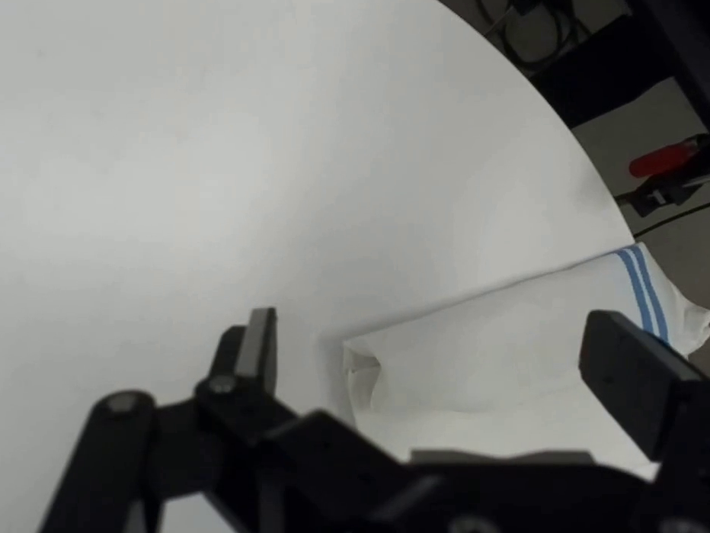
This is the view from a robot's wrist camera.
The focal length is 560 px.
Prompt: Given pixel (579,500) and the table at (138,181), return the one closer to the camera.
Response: pixel (579,500)

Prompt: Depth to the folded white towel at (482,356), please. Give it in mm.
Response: 437 millimeters

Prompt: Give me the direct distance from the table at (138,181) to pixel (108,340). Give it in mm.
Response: 115 millimeters

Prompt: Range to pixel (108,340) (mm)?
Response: 384 millimeters

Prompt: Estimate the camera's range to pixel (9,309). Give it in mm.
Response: 370 millimeters

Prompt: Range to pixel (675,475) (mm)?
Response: 89 millimeters

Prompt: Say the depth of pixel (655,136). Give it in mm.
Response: 1354 millimeters

